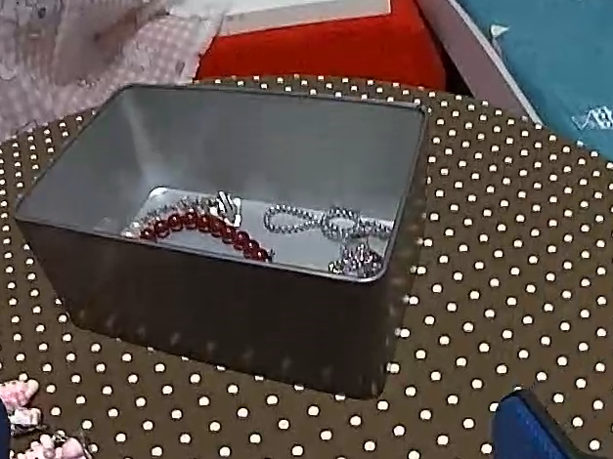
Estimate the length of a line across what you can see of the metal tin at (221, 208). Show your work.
True span ≈ 11.4 cm
Endpoints: (189, 357), (248, 89)
Span in the image = √((248 - 189)² + (357 - 89)²) = 274 px
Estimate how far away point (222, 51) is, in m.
1.21
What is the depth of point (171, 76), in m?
1.21
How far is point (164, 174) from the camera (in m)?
0.31
